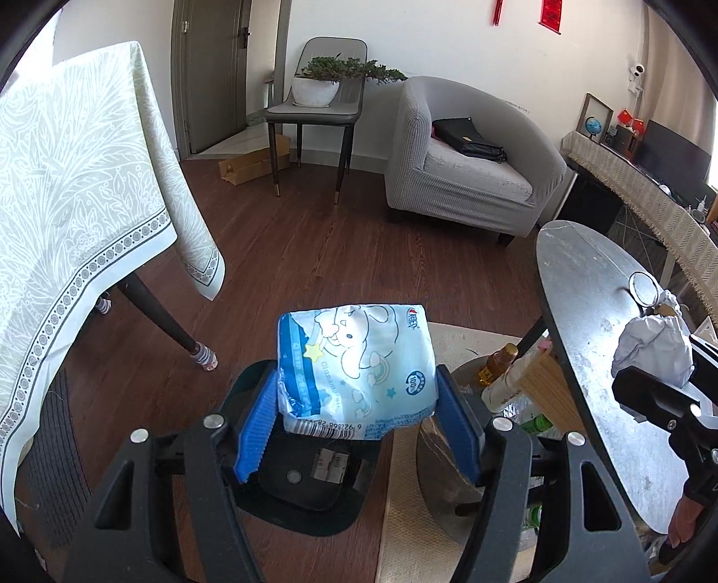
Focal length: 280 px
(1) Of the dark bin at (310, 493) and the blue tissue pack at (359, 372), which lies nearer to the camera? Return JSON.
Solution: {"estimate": "blue tissue pack"}
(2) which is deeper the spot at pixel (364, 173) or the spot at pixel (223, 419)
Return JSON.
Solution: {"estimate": "spot at pixel (364, 173)"}
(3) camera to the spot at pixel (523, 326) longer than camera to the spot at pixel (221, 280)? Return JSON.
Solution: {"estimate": true}
